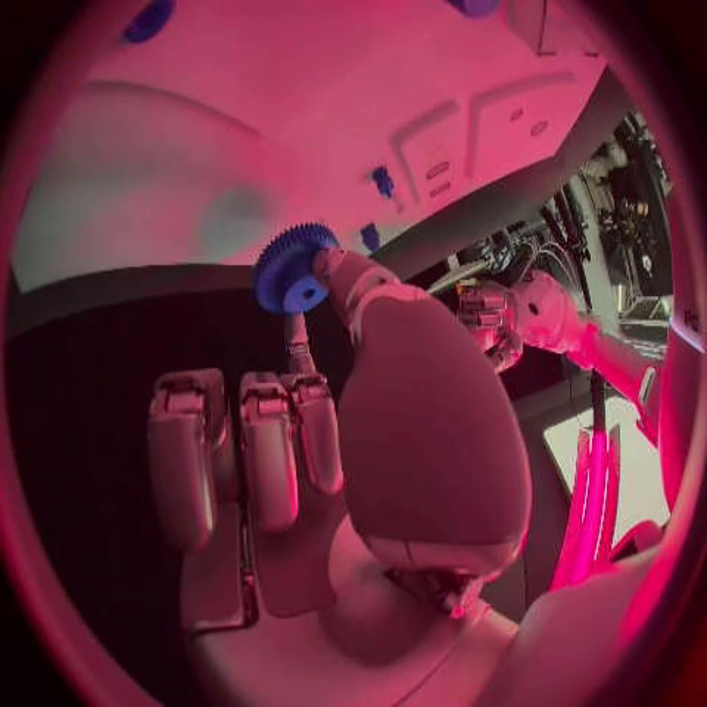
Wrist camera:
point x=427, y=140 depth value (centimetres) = 10.7
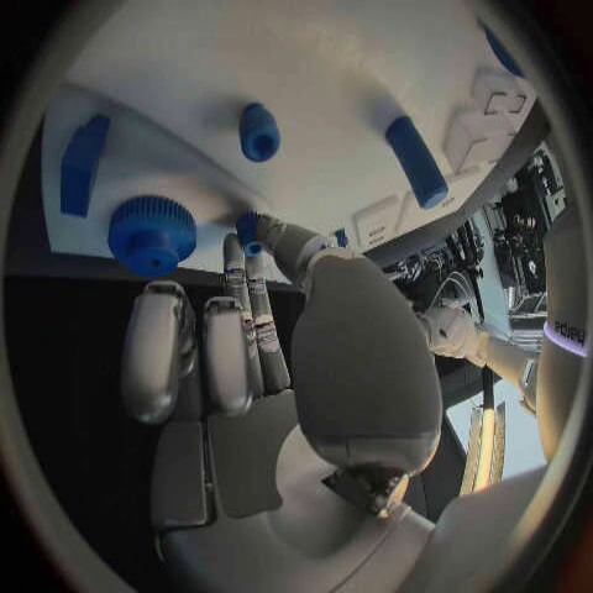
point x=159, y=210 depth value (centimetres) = 7.0
